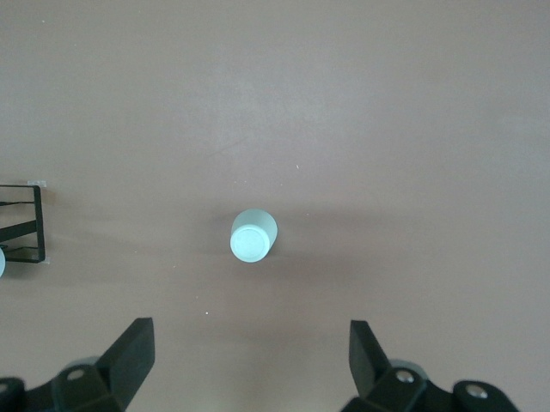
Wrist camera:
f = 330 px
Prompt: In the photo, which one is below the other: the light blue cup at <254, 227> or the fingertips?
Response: the fingertips

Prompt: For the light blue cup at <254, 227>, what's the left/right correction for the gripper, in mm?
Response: 18 left

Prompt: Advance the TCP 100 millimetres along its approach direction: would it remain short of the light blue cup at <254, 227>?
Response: yes

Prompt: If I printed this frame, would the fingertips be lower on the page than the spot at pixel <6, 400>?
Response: no

